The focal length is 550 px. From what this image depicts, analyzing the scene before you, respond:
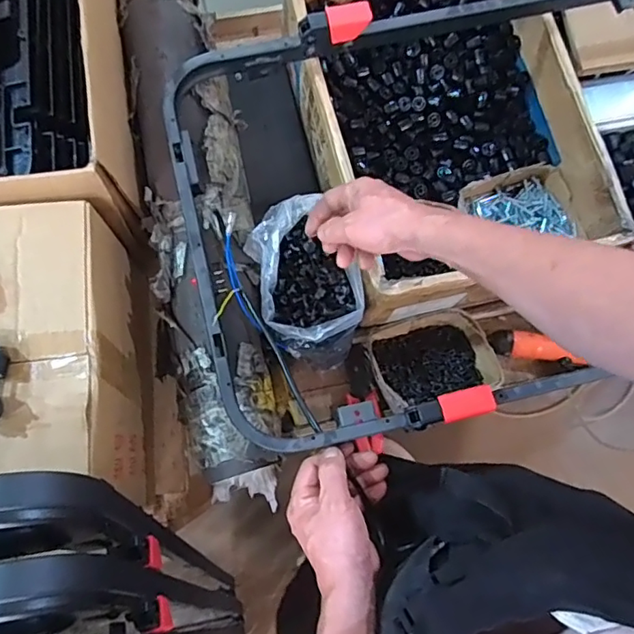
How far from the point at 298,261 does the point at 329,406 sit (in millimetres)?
255

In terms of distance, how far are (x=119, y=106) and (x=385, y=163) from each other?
0.39 metres

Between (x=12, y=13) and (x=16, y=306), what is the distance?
43.6 cm

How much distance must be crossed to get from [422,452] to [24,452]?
3.375 feet

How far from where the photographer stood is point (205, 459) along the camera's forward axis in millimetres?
596

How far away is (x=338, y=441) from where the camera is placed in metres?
0.56

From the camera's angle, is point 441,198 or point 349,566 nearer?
point 349,566

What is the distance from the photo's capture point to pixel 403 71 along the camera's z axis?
0.86 metres

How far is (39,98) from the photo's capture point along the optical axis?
0.68 metres

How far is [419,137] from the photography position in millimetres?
858

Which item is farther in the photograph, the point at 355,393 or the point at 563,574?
the point at 355,393

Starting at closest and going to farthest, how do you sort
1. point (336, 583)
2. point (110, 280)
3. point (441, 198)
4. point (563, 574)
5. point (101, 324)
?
1. point (563, 574)
2. point (336, 583)
3. point (101, 324)
4. point (110, 280)
5. point (441, 198)

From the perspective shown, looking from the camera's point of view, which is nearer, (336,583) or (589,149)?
(336,583)

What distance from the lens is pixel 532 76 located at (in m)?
0.84

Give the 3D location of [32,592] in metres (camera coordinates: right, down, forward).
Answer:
(-0.229, 0.221, 0.426)

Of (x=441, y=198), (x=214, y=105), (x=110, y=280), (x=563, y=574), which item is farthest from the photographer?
(x=441, y=198)

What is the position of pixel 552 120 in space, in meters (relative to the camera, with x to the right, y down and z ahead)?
(0.342, -0.286, 0.813)

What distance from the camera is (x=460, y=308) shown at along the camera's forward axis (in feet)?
2.62

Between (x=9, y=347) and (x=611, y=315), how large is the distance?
553 mm

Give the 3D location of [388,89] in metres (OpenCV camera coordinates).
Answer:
(0.111, -0.356, 0.859)

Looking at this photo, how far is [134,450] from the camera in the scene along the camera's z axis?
64.7 centimetres

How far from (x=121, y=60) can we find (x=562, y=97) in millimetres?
610

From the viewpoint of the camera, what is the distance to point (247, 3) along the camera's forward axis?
1958mm
